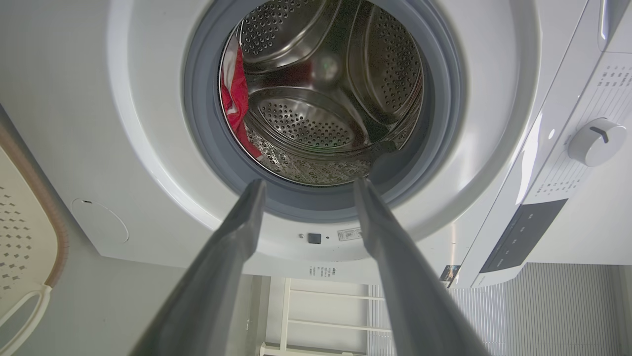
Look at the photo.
Estimate the depth separation of pixel (285,322) relative to pixel (315,190). (Unit: metres) Approximately 1.736 m.
I'm wondering how far pixel (315,190) is from the clothes at (236,98). (Unit: metres) Approximately 0.212 m.
Not the pixel distance, the real one: how far is pixel (288,237) from pixel (161,79) in metres? Approximately 0.299 m.
From this vantage point, how far off is the clothes at (236,98) in metres? Approximately 0.424 m.
Tell me how far it is between pixel (233,73) and pixel (285,322). (Unit: metres) Approximately 2.327 m.
Which is nearer in depth, pixel (213,33) or pixel (233,73)? Pixel (213,33).
